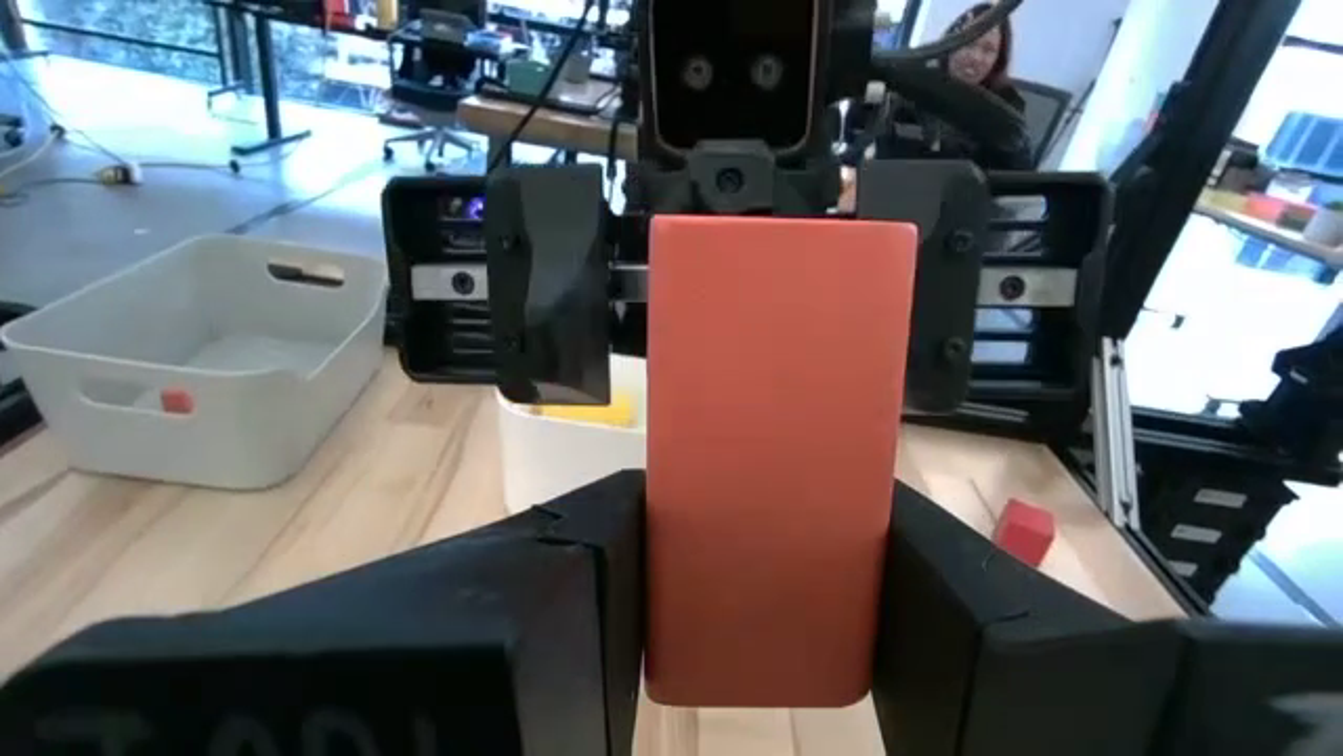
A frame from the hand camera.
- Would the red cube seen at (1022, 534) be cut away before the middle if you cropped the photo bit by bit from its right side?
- Yes
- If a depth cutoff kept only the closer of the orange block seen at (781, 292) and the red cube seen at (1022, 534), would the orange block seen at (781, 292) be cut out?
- No
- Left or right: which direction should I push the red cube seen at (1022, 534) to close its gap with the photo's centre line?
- Left
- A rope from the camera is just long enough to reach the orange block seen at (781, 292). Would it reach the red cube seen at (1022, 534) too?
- No
